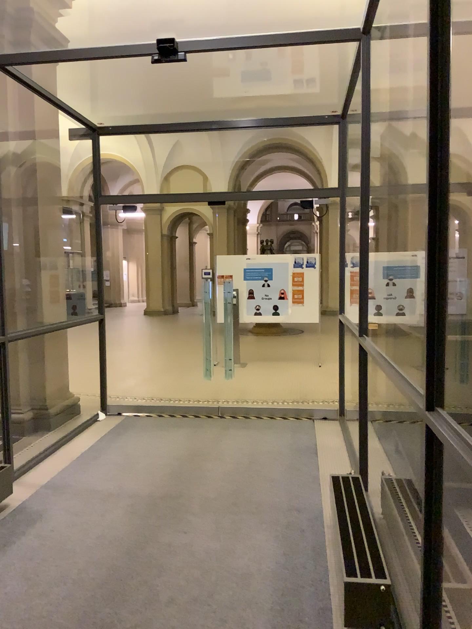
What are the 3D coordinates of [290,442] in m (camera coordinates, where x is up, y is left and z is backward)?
(-1.25, -0.51, -4.83)

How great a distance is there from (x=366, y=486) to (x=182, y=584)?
47.8 inches

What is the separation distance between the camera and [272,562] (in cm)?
286

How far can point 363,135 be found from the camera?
3.58 metres

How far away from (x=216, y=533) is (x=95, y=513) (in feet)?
2.82

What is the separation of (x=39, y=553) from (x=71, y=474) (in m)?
1.15

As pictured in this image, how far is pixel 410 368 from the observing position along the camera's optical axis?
7.74 ft

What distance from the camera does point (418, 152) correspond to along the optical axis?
4988 millimetres

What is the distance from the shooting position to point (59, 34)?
140 inches

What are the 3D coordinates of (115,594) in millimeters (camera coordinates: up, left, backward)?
(-1430, 595, -2600)

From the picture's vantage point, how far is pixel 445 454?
1.75 meters

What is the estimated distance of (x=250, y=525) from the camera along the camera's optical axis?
327cm

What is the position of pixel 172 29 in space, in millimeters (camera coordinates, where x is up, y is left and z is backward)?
(1893, 428, -3553)

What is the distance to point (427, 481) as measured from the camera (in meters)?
1.77

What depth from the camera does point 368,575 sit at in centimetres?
230
